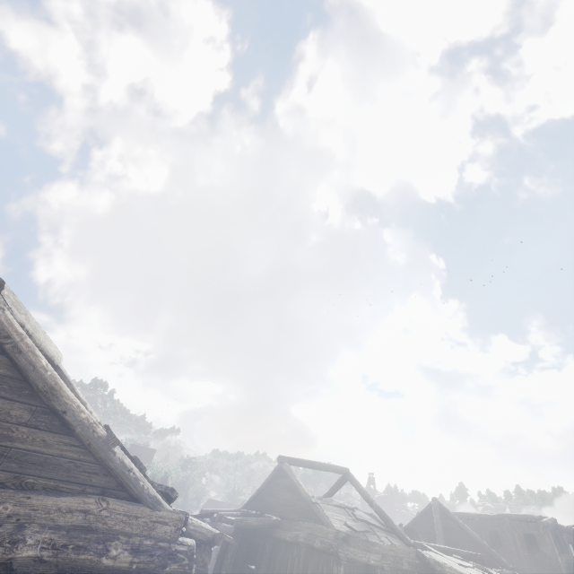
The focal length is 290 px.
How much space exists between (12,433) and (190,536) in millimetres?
7092

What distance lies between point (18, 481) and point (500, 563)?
83.5 feet

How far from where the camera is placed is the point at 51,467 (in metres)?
4.55

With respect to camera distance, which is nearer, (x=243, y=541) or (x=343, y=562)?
(x=343, y=562)

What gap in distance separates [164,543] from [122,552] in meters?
0.63

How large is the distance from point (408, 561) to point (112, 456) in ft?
49.2

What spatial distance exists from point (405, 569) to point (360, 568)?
2.70 m

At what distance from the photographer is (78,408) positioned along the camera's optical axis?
16.3 ft

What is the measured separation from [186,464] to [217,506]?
2789cm

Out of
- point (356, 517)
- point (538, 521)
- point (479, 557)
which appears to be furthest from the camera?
point (538, 521)

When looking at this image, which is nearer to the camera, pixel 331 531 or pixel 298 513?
pixel 331 531

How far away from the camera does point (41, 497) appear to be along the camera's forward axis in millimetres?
4301

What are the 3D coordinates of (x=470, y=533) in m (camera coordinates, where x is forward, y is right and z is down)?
(19.19, 12.26, 16.46)

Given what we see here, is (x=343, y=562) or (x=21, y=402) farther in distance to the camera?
(x=343, y=562)

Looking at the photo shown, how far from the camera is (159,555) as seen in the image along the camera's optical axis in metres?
4.56

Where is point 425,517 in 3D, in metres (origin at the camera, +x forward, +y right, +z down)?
(21.89, 10.57, 17.62)

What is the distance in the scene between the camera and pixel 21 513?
13.5 feet

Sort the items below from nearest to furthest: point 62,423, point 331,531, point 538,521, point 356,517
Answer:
point 62,423 < point 331,531 < point 356,517 < point 538,521

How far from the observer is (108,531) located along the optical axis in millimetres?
4461

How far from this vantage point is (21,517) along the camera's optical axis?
4.09m

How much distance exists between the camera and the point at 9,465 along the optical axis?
434 centimetres

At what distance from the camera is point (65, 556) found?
13.2ft

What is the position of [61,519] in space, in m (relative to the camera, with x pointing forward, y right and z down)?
(4.27, -3.36, 3.46)
